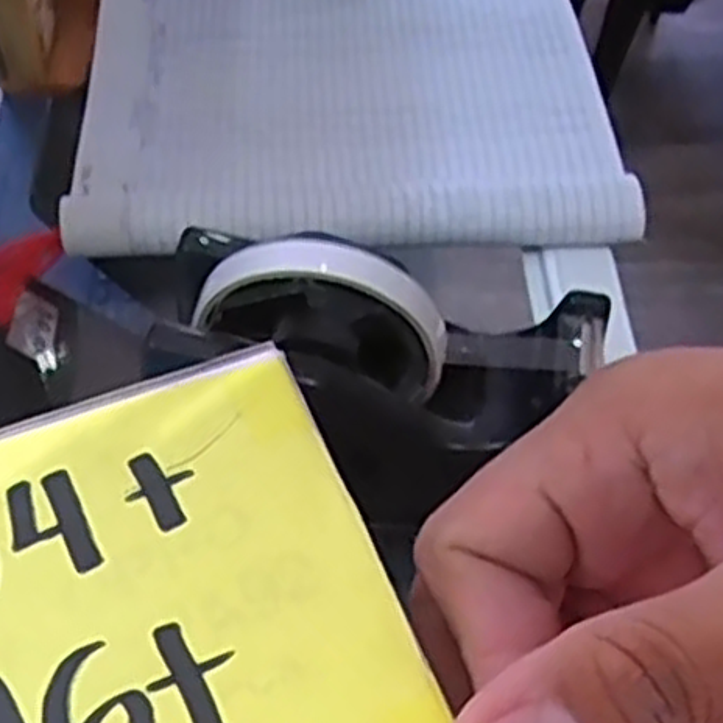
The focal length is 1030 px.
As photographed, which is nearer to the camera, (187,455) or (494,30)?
(187,455)

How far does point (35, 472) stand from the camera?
0.188 meters

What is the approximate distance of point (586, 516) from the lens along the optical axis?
0.586 ft

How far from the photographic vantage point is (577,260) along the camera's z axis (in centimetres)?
45.0

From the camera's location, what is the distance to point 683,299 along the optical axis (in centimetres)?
186.1

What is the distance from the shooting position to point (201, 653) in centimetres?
16.9

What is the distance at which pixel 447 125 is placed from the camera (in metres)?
0.476

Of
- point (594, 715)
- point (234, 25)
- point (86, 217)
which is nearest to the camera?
point (594, 715)

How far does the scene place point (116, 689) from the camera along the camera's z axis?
16.5 cm

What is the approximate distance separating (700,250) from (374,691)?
1833 mm

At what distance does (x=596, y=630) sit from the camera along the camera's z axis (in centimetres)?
16.0

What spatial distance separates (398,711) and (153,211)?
1.019 feet

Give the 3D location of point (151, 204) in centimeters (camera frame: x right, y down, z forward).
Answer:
(-8.9, -6.6, 43.7)

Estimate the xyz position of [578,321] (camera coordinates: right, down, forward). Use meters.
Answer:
(0.071, -0.013, 0.339)

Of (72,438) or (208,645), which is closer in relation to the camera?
(208,645)

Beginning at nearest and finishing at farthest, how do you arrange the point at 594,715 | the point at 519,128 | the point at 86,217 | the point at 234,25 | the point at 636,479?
the point at 594,715
the point at 636,479
the point at 86,217
the point at 519,128
the point at 234,25

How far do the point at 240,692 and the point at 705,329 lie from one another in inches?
71.95

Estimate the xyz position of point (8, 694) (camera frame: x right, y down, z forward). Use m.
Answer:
(-0.058, 0.055, 0.164)

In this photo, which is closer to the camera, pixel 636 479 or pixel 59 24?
pixel 636 479

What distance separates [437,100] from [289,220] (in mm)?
107

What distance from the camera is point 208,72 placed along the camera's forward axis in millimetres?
505

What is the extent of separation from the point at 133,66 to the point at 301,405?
14.19 inches

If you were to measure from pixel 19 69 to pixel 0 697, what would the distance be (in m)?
0.397
